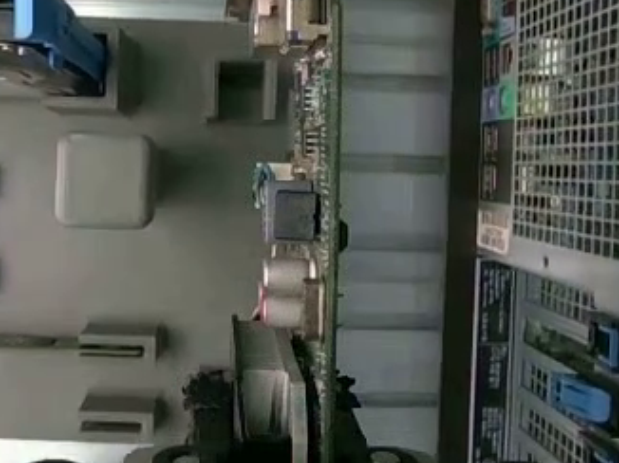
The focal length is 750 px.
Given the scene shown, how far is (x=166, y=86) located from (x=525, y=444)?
237 millimetres

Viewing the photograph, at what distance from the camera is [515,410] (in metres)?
0.371

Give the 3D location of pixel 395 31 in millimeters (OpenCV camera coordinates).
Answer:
(42, -99, 369)

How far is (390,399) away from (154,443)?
119 millimetres

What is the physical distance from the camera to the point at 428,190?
0.378 meters

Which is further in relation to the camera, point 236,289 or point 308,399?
point 236,289

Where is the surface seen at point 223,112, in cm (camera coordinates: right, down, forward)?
(-4.0, -5.5, 34.2)

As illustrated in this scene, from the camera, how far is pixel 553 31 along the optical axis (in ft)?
0.952

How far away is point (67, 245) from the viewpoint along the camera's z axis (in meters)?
0.355

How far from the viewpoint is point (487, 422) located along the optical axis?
1.232 ft

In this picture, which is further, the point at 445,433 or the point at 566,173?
the point at 445,433

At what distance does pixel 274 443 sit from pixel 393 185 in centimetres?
26.4

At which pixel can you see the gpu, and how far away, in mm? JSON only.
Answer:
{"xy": [310, 219], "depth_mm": 138}

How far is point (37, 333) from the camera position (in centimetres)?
35.7

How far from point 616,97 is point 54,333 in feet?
0.870

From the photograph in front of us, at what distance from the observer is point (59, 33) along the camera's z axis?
21.6 cm

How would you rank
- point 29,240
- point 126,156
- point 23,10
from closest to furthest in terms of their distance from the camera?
point 23,10
point 126,156
point 29,240

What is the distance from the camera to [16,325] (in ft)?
1.165
